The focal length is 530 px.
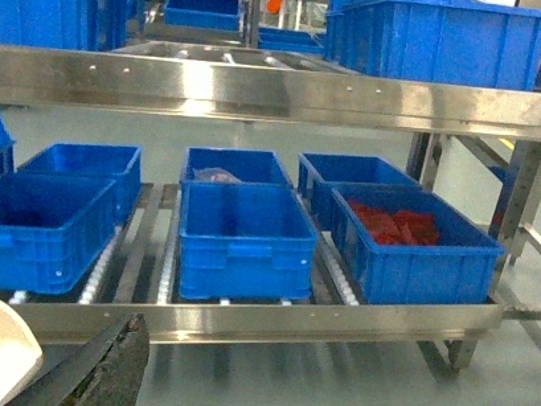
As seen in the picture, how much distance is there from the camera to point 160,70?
96.9 cm

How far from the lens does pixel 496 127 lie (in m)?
1.12

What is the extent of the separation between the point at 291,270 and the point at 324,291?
117 mm

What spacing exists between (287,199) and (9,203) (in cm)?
82.2

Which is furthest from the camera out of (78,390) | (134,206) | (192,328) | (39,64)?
(134,206)

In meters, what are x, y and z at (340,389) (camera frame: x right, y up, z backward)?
(0.202, -0.537, -1.505)

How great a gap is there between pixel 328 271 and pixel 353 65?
0.57 metres

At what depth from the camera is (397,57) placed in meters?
1.04

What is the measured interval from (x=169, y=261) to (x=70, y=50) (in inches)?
27.81

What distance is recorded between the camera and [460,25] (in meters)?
1.03

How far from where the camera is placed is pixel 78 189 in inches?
63.15

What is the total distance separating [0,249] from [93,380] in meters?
1.26

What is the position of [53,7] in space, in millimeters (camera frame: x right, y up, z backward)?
(-373, 338, -934)

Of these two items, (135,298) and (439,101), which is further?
(135,298)

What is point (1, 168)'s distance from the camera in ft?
6.28

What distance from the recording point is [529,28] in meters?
1.04

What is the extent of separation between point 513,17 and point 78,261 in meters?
1.12

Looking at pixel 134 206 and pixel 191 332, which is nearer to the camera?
pixel 191 332

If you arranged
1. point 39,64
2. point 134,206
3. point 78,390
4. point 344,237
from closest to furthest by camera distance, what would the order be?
point 78,390, point 39,64, point 344,237, point 134,206

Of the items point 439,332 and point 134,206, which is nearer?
point 439,332

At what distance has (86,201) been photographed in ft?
5.29

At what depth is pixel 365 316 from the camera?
1.27 meters

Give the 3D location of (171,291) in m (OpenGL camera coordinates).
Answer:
(-0.245, -0.222, -1.334)
